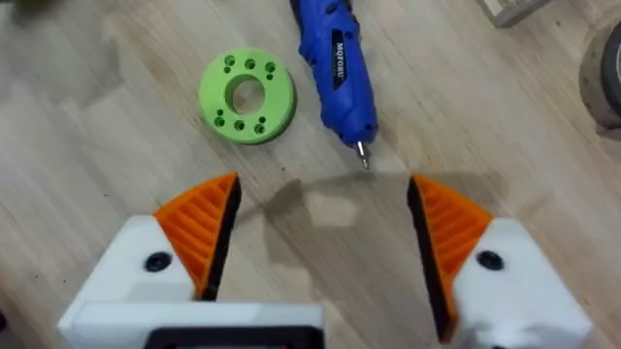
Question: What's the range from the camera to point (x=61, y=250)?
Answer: 355 mm

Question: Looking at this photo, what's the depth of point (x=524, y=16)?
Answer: 328 mm

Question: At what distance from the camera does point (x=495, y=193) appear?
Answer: 334 mm

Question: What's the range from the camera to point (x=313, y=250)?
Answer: 343 mm

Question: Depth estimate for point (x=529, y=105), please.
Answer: 332 mm

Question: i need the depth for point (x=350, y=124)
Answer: 300 mm

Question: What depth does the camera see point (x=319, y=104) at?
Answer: 341 mm

